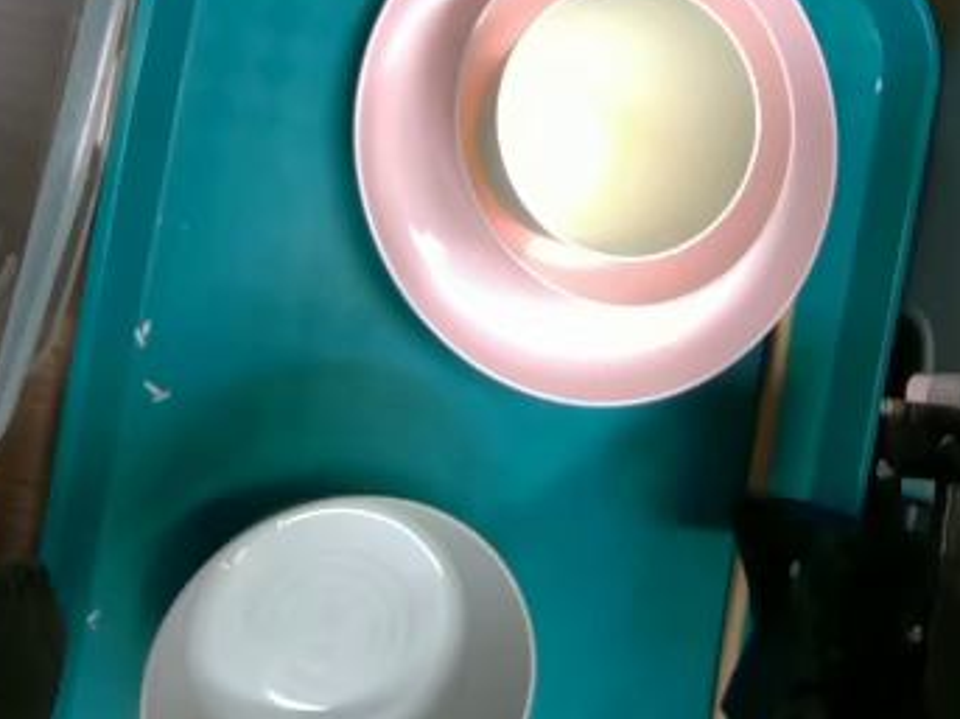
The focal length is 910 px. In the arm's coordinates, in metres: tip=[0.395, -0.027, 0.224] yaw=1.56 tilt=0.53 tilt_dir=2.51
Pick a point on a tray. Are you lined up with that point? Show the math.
Tray: at (320, 401)
Where the gripper would land: (283, 361)
Offset right in the image: about 0.012 m
Offset up in the image: about -0.014 m
Image right, in the arm's axes = (cos(yaw), sin(yaw)) = (cos(1.56), sin(1.56)) = (0.011, 1.000)
Image up, in the arm's axes = (-sin(yaw), cos(yaw)) = (-1.000, 0.011)
Move = offset right * image right + offset up * image up = 0.012 * (0.011, 1.000) + (-0.014) * (-1.000, 0.011) = (0.014, 0.012) m
Goal = tip + move = (0.395, -0.027) + (0.014, 0.012) = (0.409, -0.015) m
Length of the move = sqrt(0.014^2 + 0.012^2) = 0.018 m
Lined up (within 0.02 m)? 0.018 < 0.02, so yes
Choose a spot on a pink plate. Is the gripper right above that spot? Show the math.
Pink plate: at (575, 351)
Where the gripper would land: (283, 361)
Offset right in the image: about 0.103 m
Offset up in the image: about 0.003 m
Image right, in the arm's axes = (cos(yaw), sin(yaw)) = (cos(1.56), sin(1.56)) = (0.011, 1.000)
Image up, in the arm's axes = (-sin(yaw), cos(yaw)) = (-1.000, 0.011)
Move = offset right * image right + offset up * image up = 0.103 * (0.011, 1.000) + 0.003 * (-1.000, 0.011) = (-0.002, 0.103) m
Goal = tip + move = (0.395, -0.027) + (-0.002, 0.103) = (0.393, 0.076) m
Length of the move = sqrt((-0.002)^2 + 0.103^2) = 0.103 m
Lined up (within 0.02 m)? 0.103 >= 0.02, so no
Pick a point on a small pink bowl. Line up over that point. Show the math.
Small pink bowl: at (650, 283)
Where the gripper would land: (283, 361)
Offset right in the image: about 0.114 m
Offset up in the image: about 0.029 m
Image right, in the arm's axes = (cos(yaw), sin(yaw)) = (cos(1.56), sin(1.56)) = (0.011, 1.000)
Image up, in the arm's axes = (-sin(yaw), cos(yaw)) = (-1.000, 0.011)
Move = offset right * image right + offset up * image up = 0.114 * (0.011, 1.000) + 0.029 * (-1.000, 0.011) = (-0.028, 0.114) m
Goal = tip + move = (0.395, -0.027) + (-0.028, 0.114) = (0.367, 0.087) m
Length of the move = sqrt((-0.028)^2 + 0.114^2) = 0.117 m
Lined up before the move (within 0.02 m)? 0.117 >= 0.02, so no
